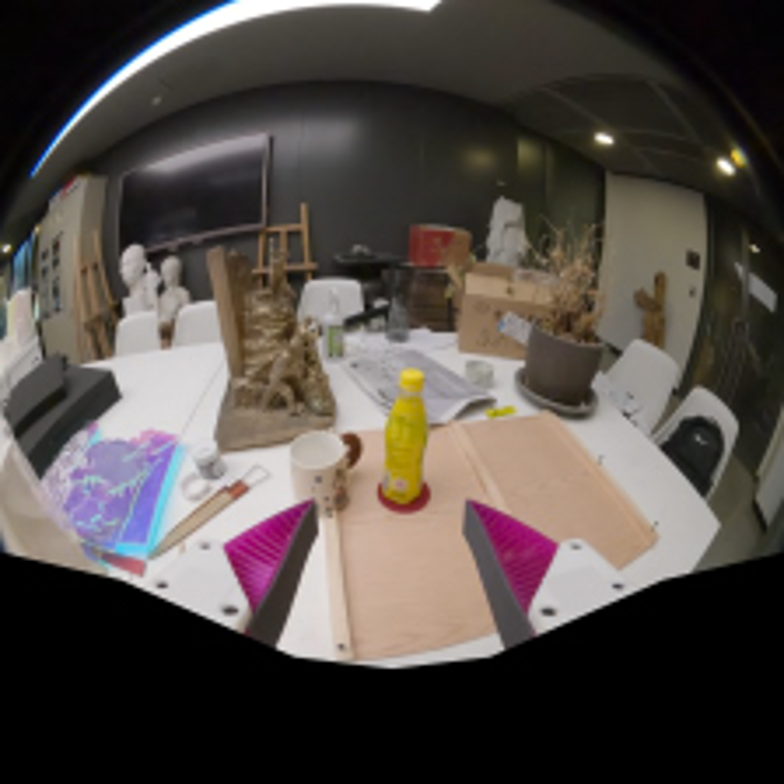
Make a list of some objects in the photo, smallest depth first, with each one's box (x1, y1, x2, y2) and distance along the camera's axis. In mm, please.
wooden board: [340, 413, 658, 662]; 353 mm
yellow bottle: [382, 368, 427, 504]; 401 mm
white mug: [290, 430, 360, 518]; 483 mm
brown rock sculpture: [206, 248, 336, 452]; 614 mm
gray plant pot: [525, 326, 602, 406]; 701 mm
newspaper: [343, 350, 494, 424]; 779 mm
cardboard box: [458, 262, 553, 360]; 968 mm
white plaster bust: [158, 256, 192, 322]; 1852 mm
cardboard box: [410, 224, 472, 266]; 2043 mm

